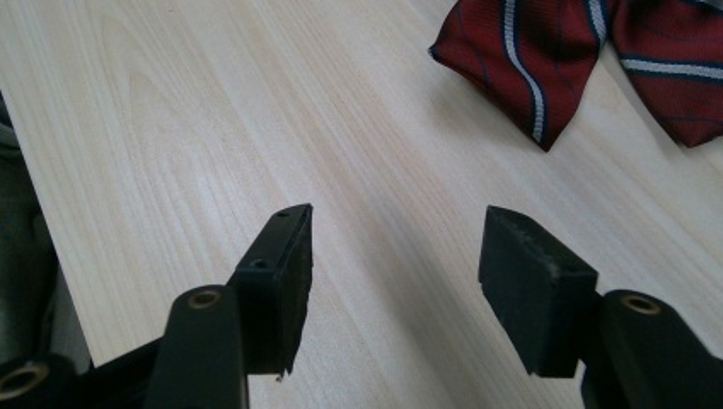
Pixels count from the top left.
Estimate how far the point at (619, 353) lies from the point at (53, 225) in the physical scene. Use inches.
roughly 8.7 inches
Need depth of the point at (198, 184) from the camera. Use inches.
roughly 6.6 inches
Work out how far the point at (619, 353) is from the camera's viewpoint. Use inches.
roughly 2.2 inches
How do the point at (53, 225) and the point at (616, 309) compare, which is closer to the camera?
the point at (616, 309)
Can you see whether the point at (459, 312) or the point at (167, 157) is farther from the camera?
the point at (167, 157)
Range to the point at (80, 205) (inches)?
roughly 6.9 inches
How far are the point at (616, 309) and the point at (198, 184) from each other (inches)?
roughly 6.2 inches
